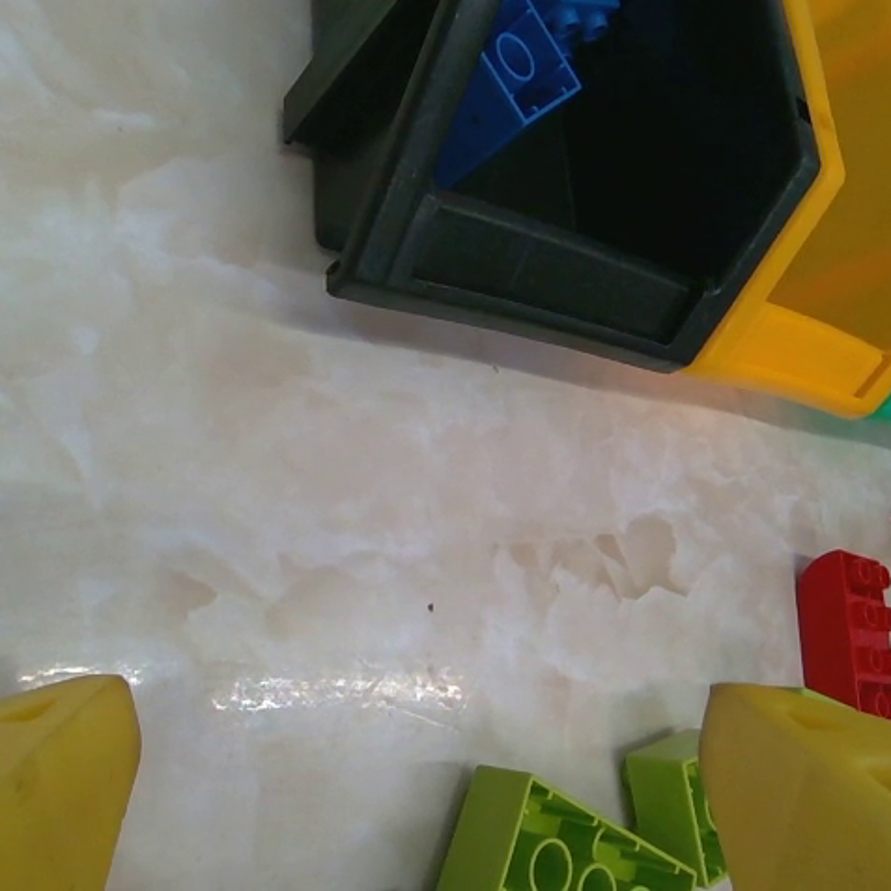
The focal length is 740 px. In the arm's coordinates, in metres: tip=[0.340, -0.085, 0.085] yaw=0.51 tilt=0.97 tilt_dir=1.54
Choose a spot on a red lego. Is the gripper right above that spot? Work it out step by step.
Red lego: pixel (847, 621)
Spot straight below the gripper: (206, 709)
Gap right in the picture ~ 0.232 m
Gap up in the picture ~ 0.030 m
Picture right, in the arm's axes = (cos(yaw), sin(yaw)) = (cos(0.51), sin(0.51)) = (0.873, 0.488)
Picture up, in the arm's axes = (-sin(yaw), cos(yaw)) = (-0.488, 0.873)
Move = gap right * picture right + gap up * picture up = 0.232 * (0.873, 0.488) + 0.030 * (-0.488, 0.873) = (0.188, 0.139) m
Target = tip + move = (0.340, -0.085) + (0.188, 0.139) = (0.528, 0.054) m
Length of the move = sqrt(0.188**2 + 0.139**2) = 0.234 m
Lined up (within 0.02 m)? 0.234 >= 0.02, so no
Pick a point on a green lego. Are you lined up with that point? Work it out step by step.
Green lego: pixel (523, 839)
Spot straight below the gripper: (206, 709)
Gap right in the picture ~ 0.069 m
Gap up in the picture ~ -0.027 m
Picture right, in the arm's axes = (cos(yaw), sin(yaw)) = (cos(0.51), sin(0.51)) = (0.873, 0.488)
Picture up, in the arm's axes = (-sin(yaw), cos(yaw)) = (-0.488, 0.873)
Move = gap right * picture right + gap up * picture up = 0.069 * (0.873, 0.488) + (-0.027) * (-0.488, 0.873) = (0.073, 0.010) m
Target = tip + move = (0.340, -0.085) + (0.073, 0.010) = (0.413, -0.075) m
Length of the move = sqrt(0.073**2 + 0.010**2) = 0.074 m
Lined up (within 0.02 m)? 0.074 >= 0.02, so no
